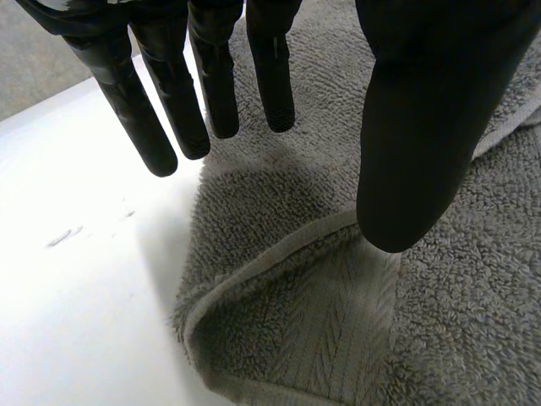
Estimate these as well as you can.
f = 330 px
**How do the surface at [79, 354] and the surface at [131, 269] compare, which is closer to the camera?
(a) the surface at [131, 269]
(b) the surface at [79, 354]**
b

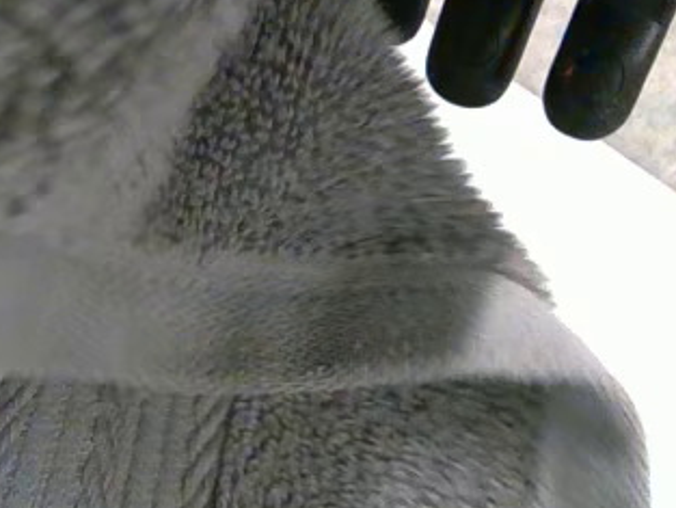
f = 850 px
**How do the surface at [510, 98] and the surface at [595, 288] compare, which is closer to the camera?
(a) the surface at [510, 98]
(b) the surface at [595, 288]**
b

